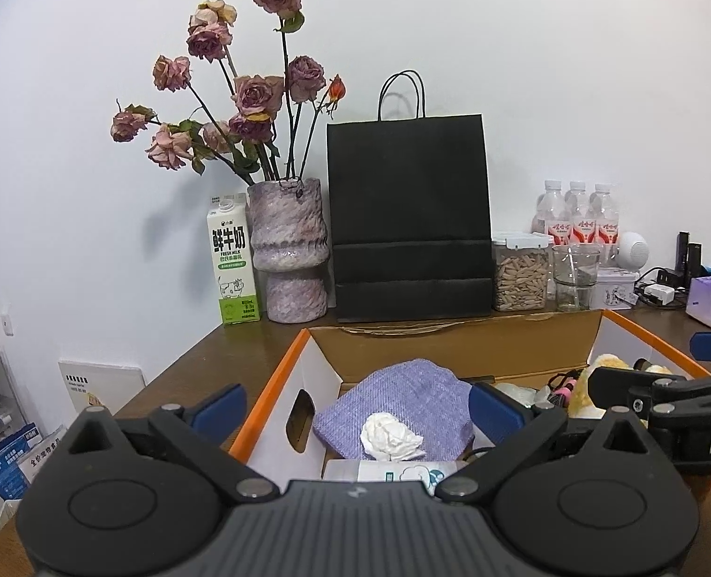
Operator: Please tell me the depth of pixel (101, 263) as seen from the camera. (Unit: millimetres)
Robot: ~749 mm
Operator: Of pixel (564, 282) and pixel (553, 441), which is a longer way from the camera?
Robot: pixel (564, 282)
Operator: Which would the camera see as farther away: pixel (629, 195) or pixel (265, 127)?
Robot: pixel (629, 195)
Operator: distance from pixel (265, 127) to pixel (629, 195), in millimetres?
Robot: ~742 mm
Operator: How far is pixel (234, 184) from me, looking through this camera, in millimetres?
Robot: ~669 mm
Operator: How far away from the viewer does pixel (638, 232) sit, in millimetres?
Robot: ~593 mm
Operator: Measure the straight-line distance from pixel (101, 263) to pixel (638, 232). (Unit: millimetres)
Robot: ~1320 mm
